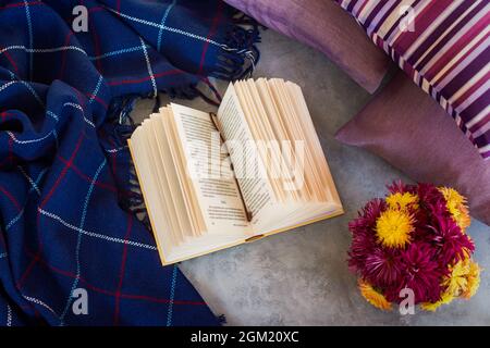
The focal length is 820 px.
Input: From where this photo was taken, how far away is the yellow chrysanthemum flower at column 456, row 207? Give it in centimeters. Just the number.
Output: 109.7
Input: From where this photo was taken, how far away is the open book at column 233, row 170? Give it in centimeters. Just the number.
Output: 121.1
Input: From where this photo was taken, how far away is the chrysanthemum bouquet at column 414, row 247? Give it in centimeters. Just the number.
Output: 105.6
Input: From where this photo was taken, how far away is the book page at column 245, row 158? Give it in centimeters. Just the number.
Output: 117.3
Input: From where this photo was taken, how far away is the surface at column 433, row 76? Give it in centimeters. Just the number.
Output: 107.5
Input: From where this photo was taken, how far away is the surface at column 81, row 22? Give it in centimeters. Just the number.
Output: 130.0
